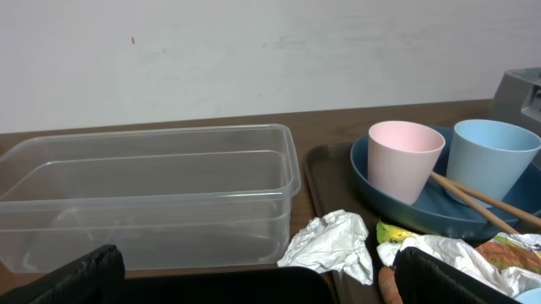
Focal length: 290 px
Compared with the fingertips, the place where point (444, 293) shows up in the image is lower.
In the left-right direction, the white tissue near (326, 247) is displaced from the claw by 2.4 in right.
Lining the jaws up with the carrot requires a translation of 4.2 in right and 4.8 in down.
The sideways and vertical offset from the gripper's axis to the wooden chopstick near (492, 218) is 7.9 in right and 3.2 in down.
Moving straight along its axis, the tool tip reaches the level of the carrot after 3.7 in.
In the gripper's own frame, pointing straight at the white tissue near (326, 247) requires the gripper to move down.
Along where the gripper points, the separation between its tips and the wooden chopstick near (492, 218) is 5.1 in.
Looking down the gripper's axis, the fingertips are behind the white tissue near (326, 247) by 4.9 in.
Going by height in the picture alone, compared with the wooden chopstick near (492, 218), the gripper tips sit lower.
